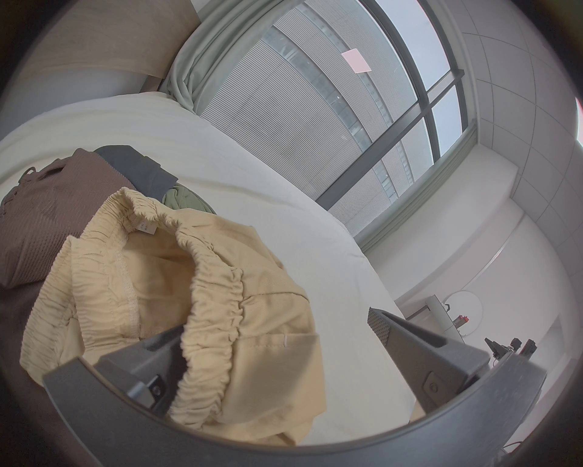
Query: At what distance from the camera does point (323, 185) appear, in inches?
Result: 60.1
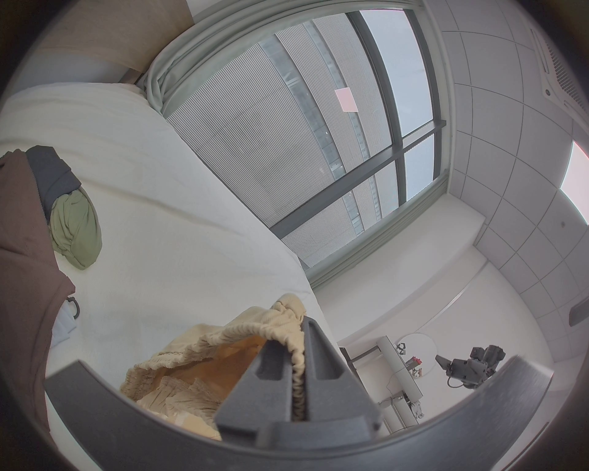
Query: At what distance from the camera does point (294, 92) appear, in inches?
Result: 35.0
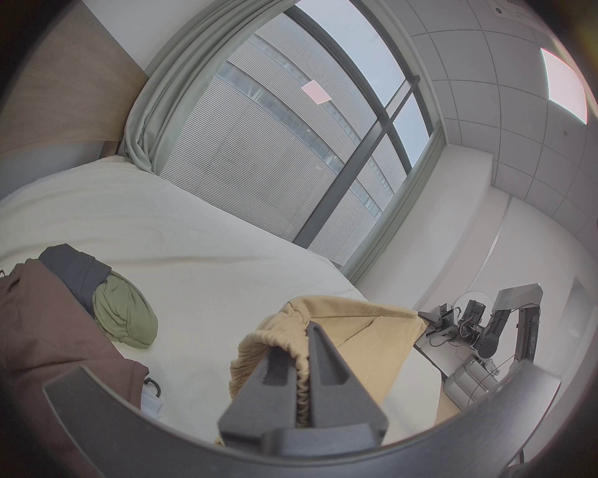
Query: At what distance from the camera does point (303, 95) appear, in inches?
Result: 38.8
